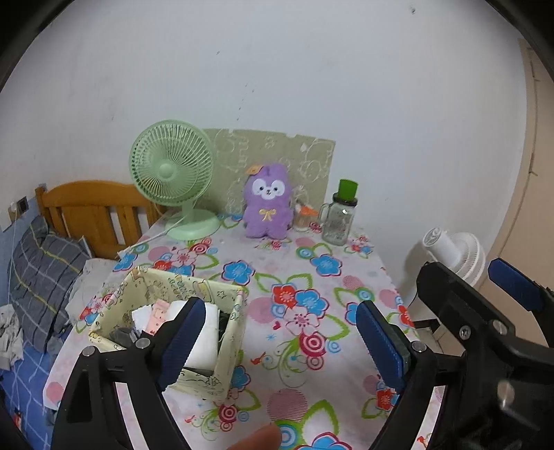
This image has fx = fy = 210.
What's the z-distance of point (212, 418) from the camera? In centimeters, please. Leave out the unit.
20.6
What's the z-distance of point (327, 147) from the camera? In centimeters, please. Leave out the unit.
60.1
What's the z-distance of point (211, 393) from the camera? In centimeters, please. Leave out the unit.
19.7
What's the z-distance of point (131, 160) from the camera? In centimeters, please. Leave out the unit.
38.6
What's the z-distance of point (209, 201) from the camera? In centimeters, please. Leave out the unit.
69.4
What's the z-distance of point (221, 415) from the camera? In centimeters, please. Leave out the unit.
21.2
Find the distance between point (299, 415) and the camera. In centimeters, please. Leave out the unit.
22.4
